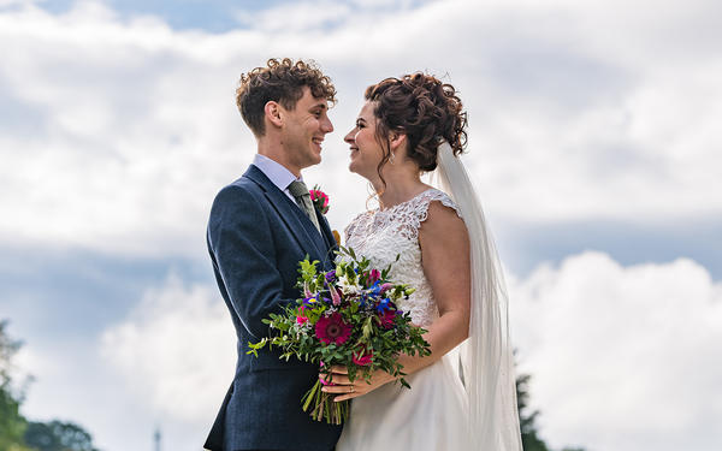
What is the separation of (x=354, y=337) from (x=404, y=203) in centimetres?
146

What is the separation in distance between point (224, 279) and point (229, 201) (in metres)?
0.52

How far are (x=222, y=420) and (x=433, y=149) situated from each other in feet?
7.90

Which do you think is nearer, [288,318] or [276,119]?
[288,318]

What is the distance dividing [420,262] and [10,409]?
2416 inches

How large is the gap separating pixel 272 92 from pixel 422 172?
1.26m

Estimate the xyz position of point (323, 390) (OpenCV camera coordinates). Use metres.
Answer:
(-0.23, 1.00, 5.65)

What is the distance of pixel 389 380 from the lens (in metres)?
5.85

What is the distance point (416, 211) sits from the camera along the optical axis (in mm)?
6359

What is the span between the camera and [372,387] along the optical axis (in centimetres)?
574

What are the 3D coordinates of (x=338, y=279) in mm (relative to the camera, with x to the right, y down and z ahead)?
(-134, 326, 5582)

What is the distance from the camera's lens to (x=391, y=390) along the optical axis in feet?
20.0

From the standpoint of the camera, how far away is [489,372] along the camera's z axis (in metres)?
6.30

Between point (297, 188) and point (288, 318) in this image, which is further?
point (297, 188)

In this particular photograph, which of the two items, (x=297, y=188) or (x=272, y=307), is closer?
(x=272, y=307)

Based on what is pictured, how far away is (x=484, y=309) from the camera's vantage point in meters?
6.20

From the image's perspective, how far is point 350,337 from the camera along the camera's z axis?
5.35 m

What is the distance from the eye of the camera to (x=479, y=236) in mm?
6305

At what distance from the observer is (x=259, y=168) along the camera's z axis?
6.58m

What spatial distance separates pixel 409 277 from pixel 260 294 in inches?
43.1

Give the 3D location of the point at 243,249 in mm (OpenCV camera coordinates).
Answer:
(-731, 150, 5781)
